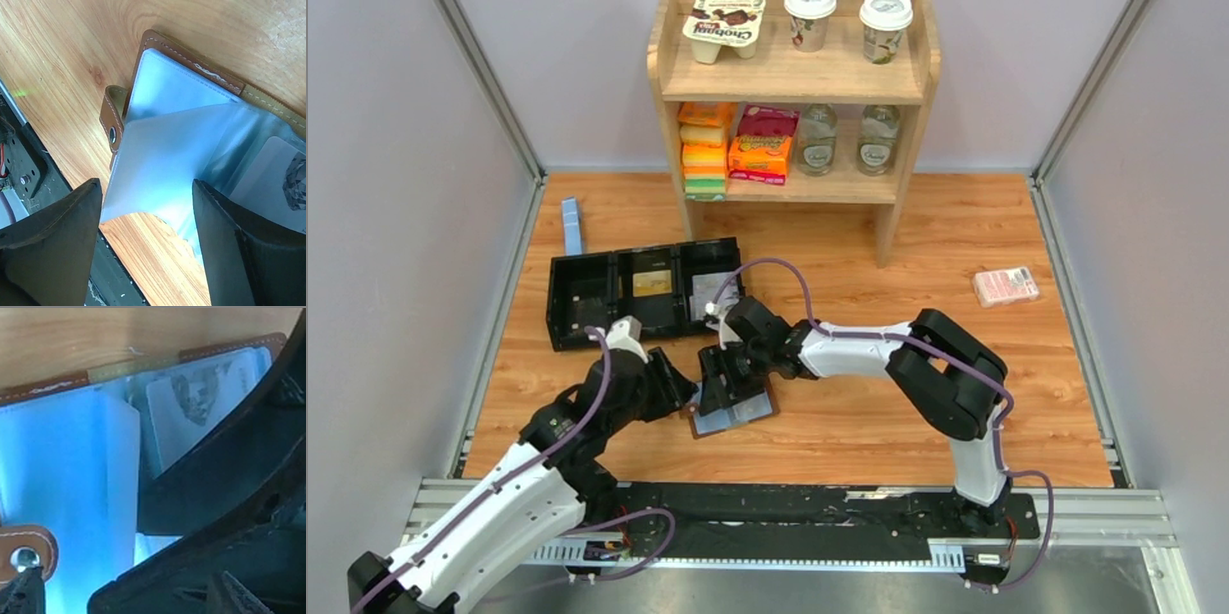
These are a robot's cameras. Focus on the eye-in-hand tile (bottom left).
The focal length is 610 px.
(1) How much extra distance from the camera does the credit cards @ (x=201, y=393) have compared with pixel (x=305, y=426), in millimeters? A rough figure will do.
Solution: 41mm
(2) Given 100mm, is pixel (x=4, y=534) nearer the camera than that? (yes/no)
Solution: no
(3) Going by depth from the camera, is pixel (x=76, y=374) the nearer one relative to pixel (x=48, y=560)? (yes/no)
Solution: no
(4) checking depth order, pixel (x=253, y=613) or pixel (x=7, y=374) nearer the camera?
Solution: pixel (x=253, y=613)
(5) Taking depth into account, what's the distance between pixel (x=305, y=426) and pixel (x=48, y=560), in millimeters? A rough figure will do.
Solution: 99mm
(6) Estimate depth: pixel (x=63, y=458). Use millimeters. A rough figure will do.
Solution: 218mm
